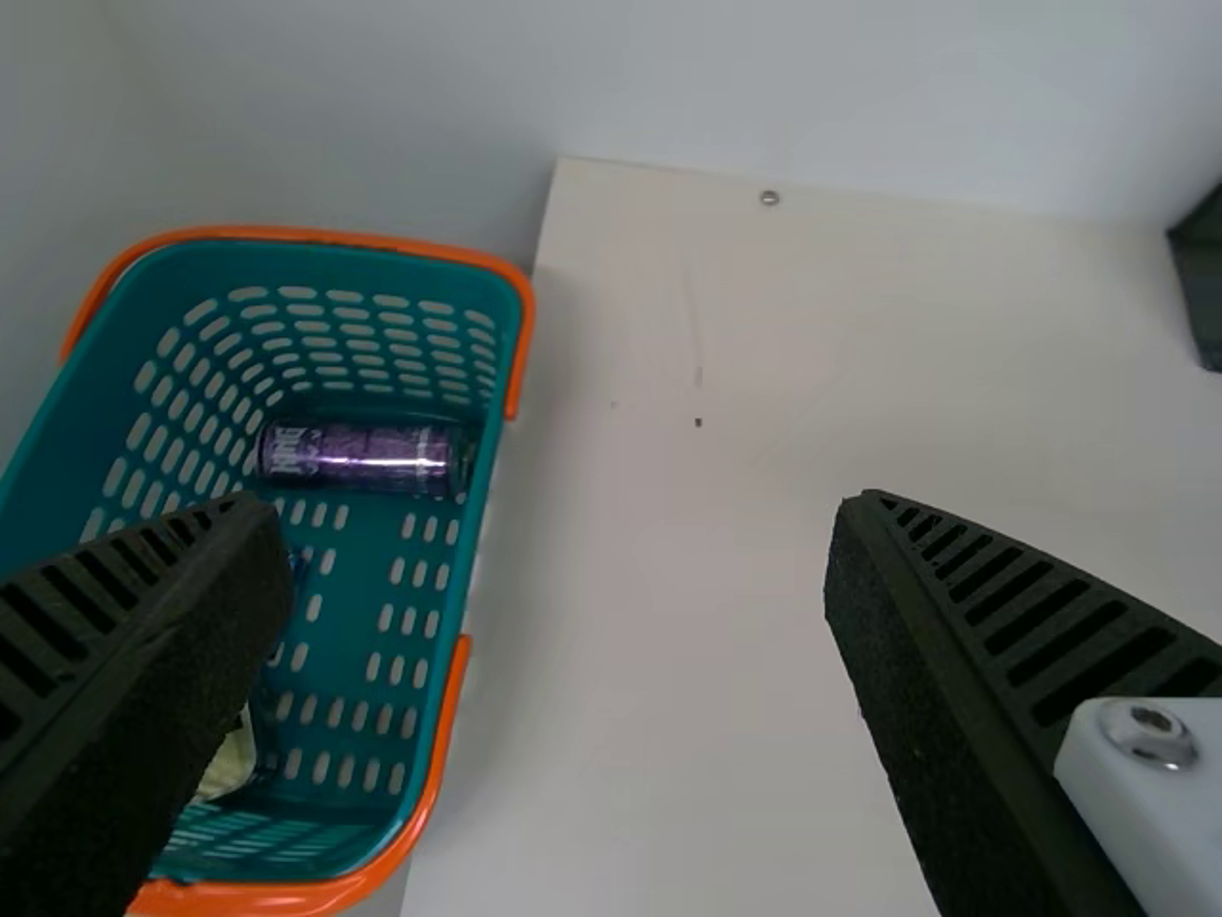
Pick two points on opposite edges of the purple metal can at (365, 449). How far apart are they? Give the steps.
Real size ~ 4.7 cm
Edges: (364, 488), (366, 427)
Size in pixels = sqrt((366 - 364)**2 + (488 - 427)**2) = 61 px
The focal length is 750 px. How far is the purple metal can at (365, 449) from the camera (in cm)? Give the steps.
Distance from the camera = focal length * real size / size in pixels = 750 * 4.7 / 61 = 57.8 cm
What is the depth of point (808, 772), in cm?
40.0
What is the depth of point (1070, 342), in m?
0.53
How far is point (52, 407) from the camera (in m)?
0.41
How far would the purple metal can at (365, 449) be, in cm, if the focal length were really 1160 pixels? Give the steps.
Distance from the camera = focal length * real size / size in pixels = 1160 * 4.7 / 61 = 89.4 cm
